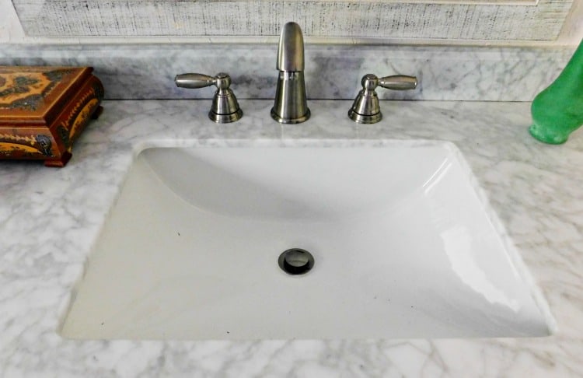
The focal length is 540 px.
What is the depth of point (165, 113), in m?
0.76
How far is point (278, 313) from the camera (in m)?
0.66
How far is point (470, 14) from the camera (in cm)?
72.8
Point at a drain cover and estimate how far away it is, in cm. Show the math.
Location: (296, 261)
Edges: (277, 260), (313, 261)
Size in pixels = √((313 − 277)² + (261 − 260)²) = 36 px
Actual size ≈ 4.7 cm
Distance from the camera = focal length × actual size ÷ size in pixels = 540 × 4.7 ÷ 36 = 70.5 cm
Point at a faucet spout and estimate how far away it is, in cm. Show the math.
Location: (291, 78)
Edges: (290, 123), (291, 22)
Size in pixels = √((291 − 290)² + (123 − 22)²) = 101 px
Actual size ≈ 13.1 cm
Distance from the camera = focal length × actual size ÷ size in pixels = 540 × 13.1 ÷ 101 = 70.0 cm
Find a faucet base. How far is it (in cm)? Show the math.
Location: (289, 120)
Edges: (271, 117), (308, 117)
Size in pixels = 308 − 271 = 37 px
Actual size ≈ 5.1 cm
Distance from the camera = focal length × actual size ÷ size in pixels = 540 × 5.1 ÷ 37 = 74.4 cm
